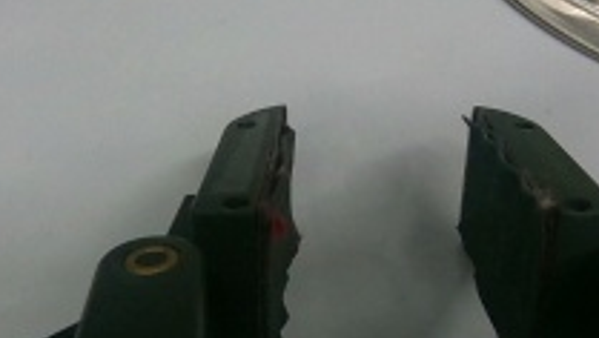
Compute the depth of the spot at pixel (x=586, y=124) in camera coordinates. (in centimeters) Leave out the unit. 12.4
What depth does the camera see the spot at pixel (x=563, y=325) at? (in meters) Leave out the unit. 0.067
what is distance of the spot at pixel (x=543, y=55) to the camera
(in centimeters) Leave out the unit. 13.2
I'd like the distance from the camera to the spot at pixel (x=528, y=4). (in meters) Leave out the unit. 0.136
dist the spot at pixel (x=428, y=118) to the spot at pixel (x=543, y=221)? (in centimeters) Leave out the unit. 6.3
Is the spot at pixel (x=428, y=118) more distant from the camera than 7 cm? Yes
